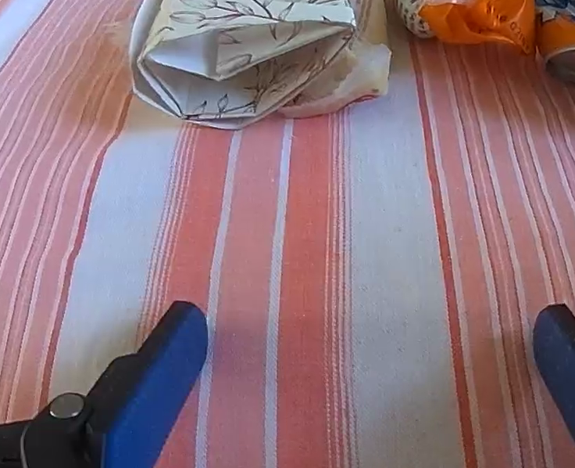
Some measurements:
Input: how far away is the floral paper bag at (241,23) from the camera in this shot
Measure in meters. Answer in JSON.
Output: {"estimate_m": 0.131}
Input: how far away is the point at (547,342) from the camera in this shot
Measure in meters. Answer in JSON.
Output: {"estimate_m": 0.103}
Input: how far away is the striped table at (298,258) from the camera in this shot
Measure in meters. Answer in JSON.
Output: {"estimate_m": 0.137}
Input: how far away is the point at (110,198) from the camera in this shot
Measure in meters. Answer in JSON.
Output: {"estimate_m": 0.153}
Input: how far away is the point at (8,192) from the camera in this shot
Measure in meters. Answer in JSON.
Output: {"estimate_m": 0.158}
